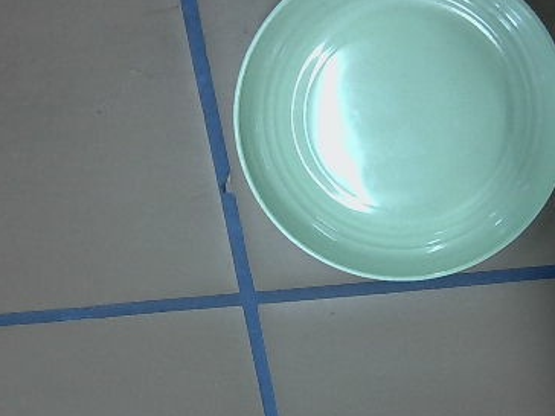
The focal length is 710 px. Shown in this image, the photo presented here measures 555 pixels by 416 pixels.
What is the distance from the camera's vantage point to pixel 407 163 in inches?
17.33

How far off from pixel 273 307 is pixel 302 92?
0.156 meters

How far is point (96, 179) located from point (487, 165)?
25.5cm

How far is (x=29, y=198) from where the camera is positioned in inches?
19.66

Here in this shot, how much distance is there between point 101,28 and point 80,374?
257 millimetres

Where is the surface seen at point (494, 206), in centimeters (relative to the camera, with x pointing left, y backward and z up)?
(-13.8, -43.6, 0.1)

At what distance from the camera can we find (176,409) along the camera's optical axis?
54.5 centimetres

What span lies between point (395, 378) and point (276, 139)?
0.196m

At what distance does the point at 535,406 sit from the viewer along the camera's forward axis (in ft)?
1.616

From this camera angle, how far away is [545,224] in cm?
44.3

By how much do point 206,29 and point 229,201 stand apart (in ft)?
0.366

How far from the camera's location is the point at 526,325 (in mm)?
471

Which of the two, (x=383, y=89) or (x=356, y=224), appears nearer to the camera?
(x=383, y=89)

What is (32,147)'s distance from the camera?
485 millimetres

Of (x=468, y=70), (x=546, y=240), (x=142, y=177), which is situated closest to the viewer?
(x=468, y=70)

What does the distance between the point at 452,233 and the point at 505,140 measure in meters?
0.070

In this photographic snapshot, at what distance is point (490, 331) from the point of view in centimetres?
47.8

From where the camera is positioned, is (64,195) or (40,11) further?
(64,195)

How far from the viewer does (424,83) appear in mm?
420

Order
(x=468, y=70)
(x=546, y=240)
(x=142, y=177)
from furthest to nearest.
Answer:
(x=142, y=177) → (x=546, y=240) → (x=468, y=70)

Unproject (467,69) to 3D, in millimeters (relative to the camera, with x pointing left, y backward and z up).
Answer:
(-113, -412, 83)

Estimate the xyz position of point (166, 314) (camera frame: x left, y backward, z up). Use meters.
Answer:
(0.078, -0.516, -0.076)

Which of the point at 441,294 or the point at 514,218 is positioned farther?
the point at 441,294
